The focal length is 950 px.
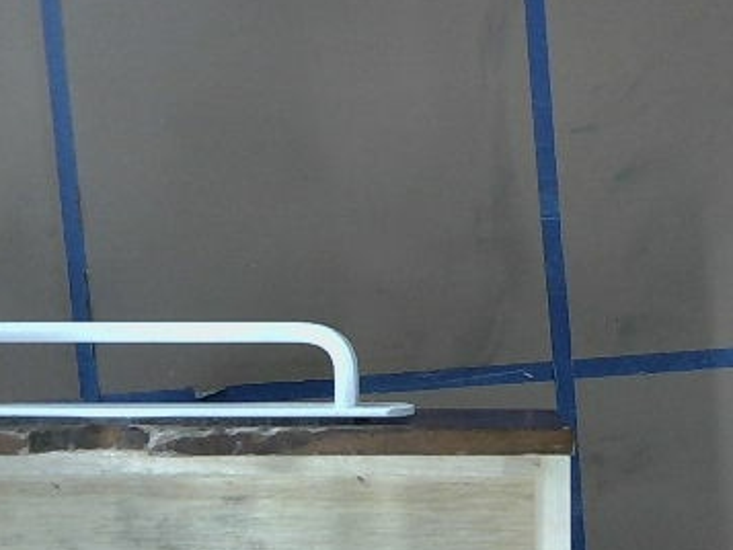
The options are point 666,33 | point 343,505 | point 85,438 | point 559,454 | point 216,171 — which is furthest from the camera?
point 216,171

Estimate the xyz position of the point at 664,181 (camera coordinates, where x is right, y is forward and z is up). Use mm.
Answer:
(149, 470, 47)

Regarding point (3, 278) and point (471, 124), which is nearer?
point (471, 124)

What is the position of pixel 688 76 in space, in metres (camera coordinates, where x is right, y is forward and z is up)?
(0.160, 0.466, 0.099)

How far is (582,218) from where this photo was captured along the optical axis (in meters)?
0.476

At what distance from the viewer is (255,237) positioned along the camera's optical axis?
495 millimetres

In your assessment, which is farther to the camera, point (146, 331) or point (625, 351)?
point (625, 351)

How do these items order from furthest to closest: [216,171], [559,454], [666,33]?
1. [216,171]
2. [666,33]
3. [559,454]

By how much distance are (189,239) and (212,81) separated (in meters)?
0.081

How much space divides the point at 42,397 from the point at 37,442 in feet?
0.622

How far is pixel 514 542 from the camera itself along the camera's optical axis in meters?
0.372

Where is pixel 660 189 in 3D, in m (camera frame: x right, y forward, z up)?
(0.148, 0.471, 0.043)

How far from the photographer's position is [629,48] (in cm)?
46.8

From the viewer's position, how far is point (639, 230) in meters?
0.473

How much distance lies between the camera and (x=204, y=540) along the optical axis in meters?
0.388

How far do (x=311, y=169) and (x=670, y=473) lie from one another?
24.1cm

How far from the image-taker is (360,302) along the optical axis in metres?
0.492

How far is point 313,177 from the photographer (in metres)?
0.490

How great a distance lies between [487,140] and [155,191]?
17.2 centimetres

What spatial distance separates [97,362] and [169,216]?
0.085 metres

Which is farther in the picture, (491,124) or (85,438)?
(491,124)

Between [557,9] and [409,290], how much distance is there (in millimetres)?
159

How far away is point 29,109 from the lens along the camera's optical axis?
0.503 meters
